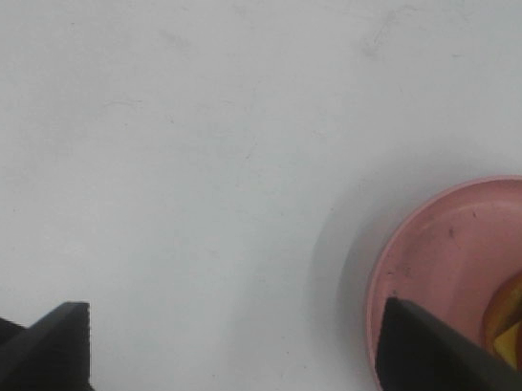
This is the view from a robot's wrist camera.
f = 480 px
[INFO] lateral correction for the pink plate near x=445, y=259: Right: 15 cm
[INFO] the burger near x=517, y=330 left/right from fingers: Right: 17 cm
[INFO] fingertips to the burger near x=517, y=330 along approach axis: 14 cm
